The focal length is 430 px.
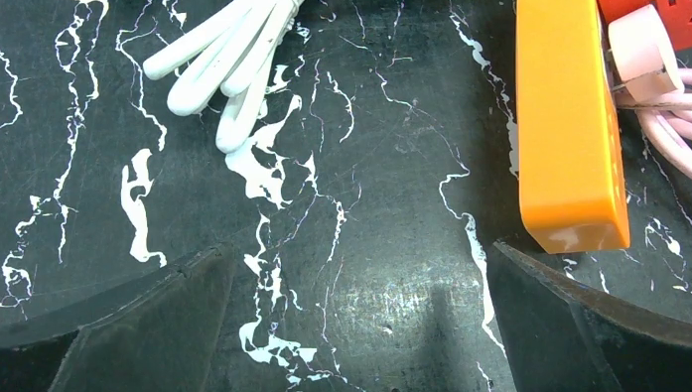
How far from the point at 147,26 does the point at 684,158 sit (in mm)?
265

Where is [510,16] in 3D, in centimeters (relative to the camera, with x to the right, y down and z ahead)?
(9.3, -10.1, 23.8)

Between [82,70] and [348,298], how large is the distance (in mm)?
170

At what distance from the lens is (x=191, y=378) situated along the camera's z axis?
0.12m

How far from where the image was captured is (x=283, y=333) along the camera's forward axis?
0.17 metres

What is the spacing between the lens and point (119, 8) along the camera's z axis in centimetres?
22.9

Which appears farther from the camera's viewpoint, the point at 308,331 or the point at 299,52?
the point at 299,52

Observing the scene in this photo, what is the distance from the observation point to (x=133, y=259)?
18.0 centimetres

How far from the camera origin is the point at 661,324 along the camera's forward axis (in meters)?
0.08

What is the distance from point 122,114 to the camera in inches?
8.09

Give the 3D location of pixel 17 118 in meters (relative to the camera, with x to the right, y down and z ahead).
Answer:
(-0.151, -0.036, 0.203)

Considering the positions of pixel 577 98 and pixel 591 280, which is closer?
pixel 577 98

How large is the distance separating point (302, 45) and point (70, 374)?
0.19 meters

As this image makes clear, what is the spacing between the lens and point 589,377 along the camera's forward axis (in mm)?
80

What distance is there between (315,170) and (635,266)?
0.15 meters

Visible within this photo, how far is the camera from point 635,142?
0.688ft

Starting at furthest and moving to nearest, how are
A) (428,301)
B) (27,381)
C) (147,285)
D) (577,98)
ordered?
1. (428,301)
2. (577,98)
3. (147,285)
4. (27,381)

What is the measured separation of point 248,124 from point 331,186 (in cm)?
4.5

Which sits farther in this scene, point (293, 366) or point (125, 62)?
point (125, 62)

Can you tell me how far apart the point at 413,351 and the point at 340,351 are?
0.03m

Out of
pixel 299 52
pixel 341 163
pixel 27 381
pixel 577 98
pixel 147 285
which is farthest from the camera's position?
pixel 299 52

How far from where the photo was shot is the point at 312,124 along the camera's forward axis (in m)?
0.21

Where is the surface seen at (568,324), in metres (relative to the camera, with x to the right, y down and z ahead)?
(0.047, 0.027, 0.088)
